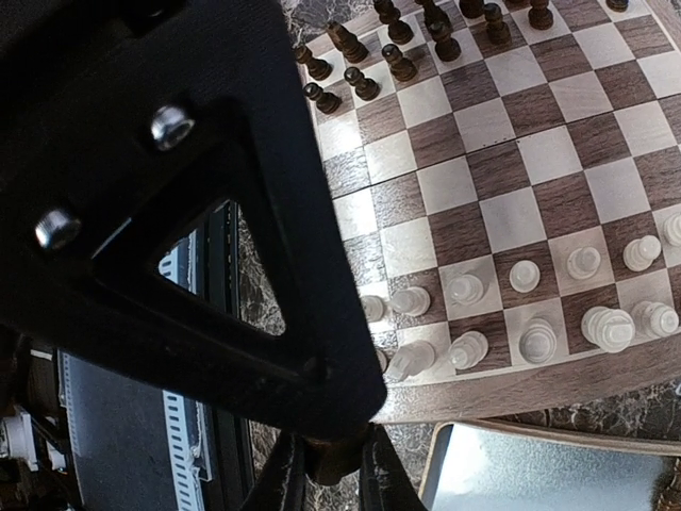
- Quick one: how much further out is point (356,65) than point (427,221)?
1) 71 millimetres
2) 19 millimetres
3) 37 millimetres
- 3) 37 millimetres
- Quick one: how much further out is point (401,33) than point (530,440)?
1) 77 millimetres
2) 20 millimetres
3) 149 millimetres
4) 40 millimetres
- 4) 40 millimetres
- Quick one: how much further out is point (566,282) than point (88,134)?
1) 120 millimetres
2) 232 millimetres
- 1) 120 millimetres
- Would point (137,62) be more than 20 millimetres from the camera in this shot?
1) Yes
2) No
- 1) Yes
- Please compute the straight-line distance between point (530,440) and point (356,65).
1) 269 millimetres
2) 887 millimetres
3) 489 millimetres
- 1) 269 millimetres
